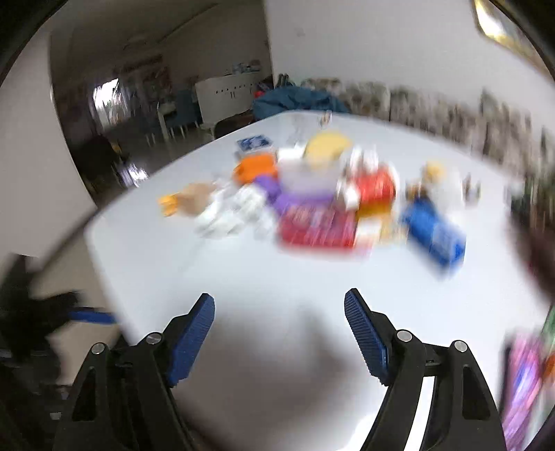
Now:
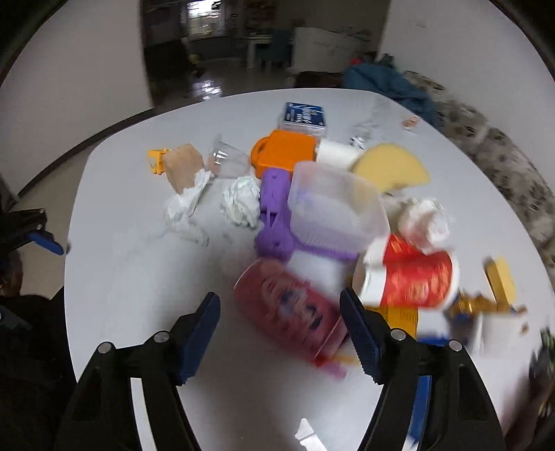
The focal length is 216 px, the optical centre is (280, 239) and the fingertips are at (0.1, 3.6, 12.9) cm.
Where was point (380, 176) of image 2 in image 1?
[322, 153]
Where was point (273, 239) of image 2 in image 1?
[281, 206]
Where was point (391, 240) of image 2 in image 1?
[347, 180]
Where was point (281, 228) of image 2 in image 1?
[282, 200]
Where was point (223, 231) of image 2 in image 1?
[246, 218]
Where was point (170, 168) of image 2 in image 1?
[190, 197]
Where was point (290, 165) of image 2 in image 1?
[266, 171]
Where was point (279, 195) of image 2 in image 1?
[271, 186]
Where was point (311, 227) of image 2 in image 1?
[299, 191]
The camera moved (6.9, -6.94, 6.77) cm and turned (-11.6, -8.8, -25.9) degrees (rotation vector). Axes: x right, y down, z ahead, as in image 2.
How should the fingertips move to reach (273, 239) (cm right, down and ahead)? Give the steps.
In image 1: (281, 206)
Lens distortion: small
Without the rotation = (281, 206) rotated by (11.6, 8.8, 25.9) degrees = (340, 171)
Shift in y = 171 - 239 = -68 px
Pixels from centre = 171 - 239 = -68 px
Depth = (focal length * move down - pixels from centre * move ahead) / shift = (216 * (-6.94) - (-68) * 6.77) / (-68) = (-1499.04 - (-460.36)) / (-68) = -1038.68 / (-68) = 15.3 cm
Right of the camera = (x - centre x) * depth / focal length = (273 - 280) * 15.3 / 216 = -0.5 cm
Down from the camera = (y - centre y) * depth / focal length = (239 - 239) * 15.3 / 216 = 0.0 cm
From the fingertips = (right, down, depth) - fingertips = (-0.5, 0.0, 15.3) - (0.1, 3.6, 12.9) = (-0.6, -3.6, 2.4) cm
Would the fingertips close on that exact spot? no
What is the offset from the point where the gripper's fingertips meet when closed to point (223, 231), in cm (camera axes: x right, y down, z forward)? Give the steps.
In image 1: (246, 218)
Lens distortion: small
Without the rotation = (246, 218) rotated by (11.6, 8.8, 25.9) degrees = (301, 168)
Shift in x = 301 - 223 = 78 px
Pixels from centre = 301 - 280 = 21 px
Depth = (focal length * move right - pixels from centre * move ahead) / shift = (216 * 6.9 - 21 * 6.77) / 78 = (1490.4 - 142.17) / 78 = 1348.23 / 78 = 17.3 cm
Right of the camera = (x - centre x) * depth / focal length = (223 - 280) * 17.3 / 216 = -4.6 cm
Down from the camera = (y - centre y) * depth / focal length = (231 - 239) * 17.3 / 216 = -0.6 cm
From the fingertips = (right, down, depth) - fingertips = (-4.6, -0.6, 17.3) - (0.1, 3.6, 12.9) = (-4.7, -4.2, 4.4) cm
Would the fingertips close on that exact spot? no
